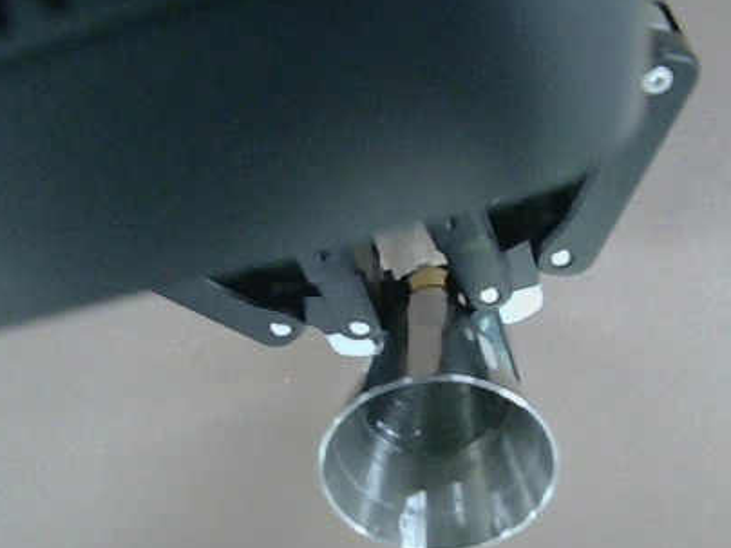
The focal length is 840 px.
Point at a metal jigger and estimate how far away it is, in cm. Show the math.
Pixel: (438, 460)
Opposite edges: (394, 545), (505, 340)
Apparent size = √((505 - 394)² + (545 - 340)²) = 233 px
True size ≈ 5.3 cm
Distance from the camera = focal length × true size / apparent size = 840 × 5.3 / 233 = 19.1 cm
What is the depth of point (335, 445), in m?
0.173
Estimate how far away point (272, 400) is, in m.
0.377
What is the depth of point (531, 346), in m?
0.368
